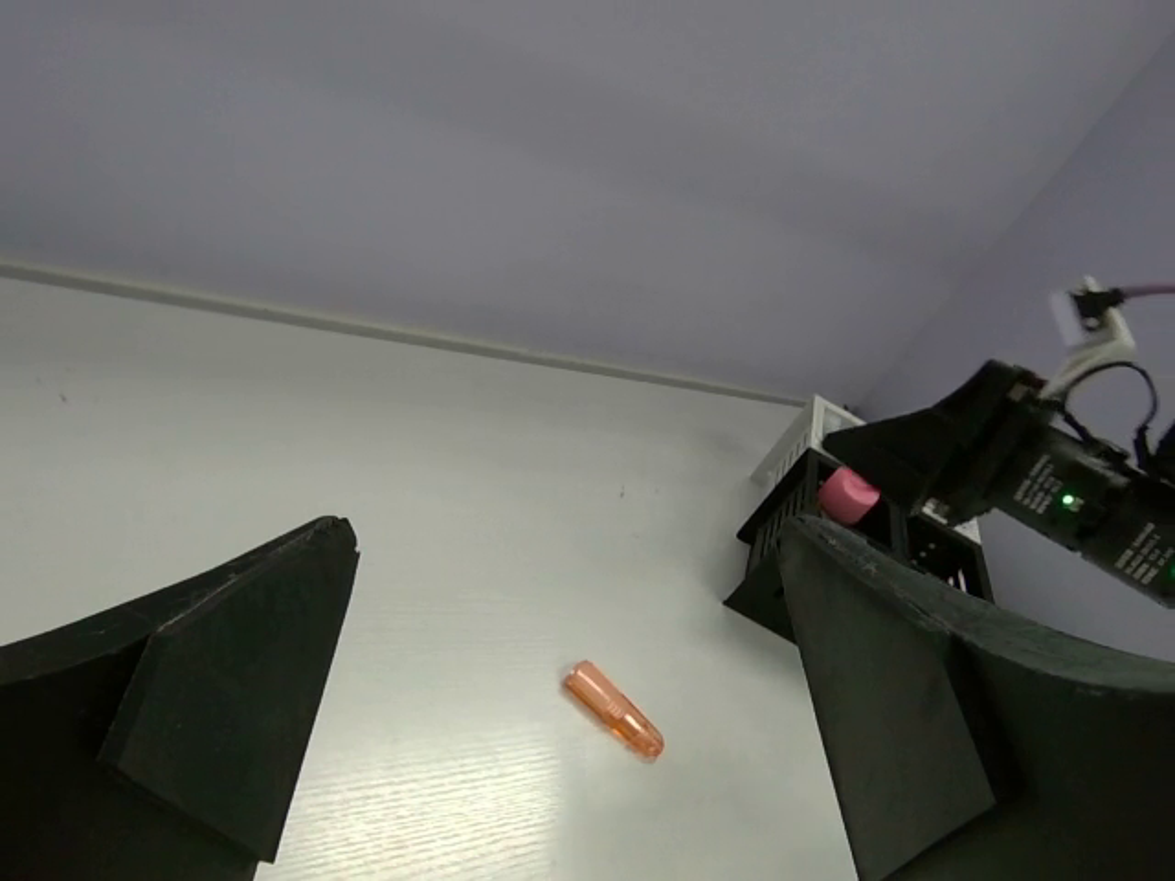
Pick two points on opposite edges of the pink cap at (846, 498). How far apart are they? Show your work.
True size ≈ 4.0 cm
Endpoints: (826, 481), (864, 513)
Apparent size = √((864 - 826)² + (513 - 481)²) = 50 px
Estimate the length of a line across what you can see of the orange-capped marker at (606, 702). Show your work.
True size ≈ 8.4 cm
Endpoints: (573, 669), (658, 755)
Apparent size = √((658 - 573)² + (755 - 669)²) = 121 px
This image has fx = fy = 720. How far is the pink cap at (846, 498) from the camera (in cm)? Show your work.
Distance from the camera = focal length × true size / apparent size = 720 × 4.0 / 50 = 57.6 cm
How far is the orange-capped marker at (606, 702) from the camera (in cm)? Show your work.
Distance from the camera = focal length × true size / apparent size = 720 × 8.4 / 121 = 50.0 cm
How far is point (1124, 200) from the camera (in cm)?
81.0
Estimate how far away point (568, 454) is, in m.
0.715
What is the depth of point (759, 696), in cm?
59.1
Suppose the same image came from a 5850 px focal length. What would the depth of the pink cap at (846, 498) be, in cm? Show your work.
Distance from the camera = focal length × true size / apparent size = 5850 × 4.0 / 50 = 468.0 cm
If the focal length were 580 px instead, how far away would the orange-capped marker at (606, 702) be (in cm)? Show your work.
Distance from the camera = focal length × true size / apparent size = 580 × 8.4 / 121 = 40.3 cm
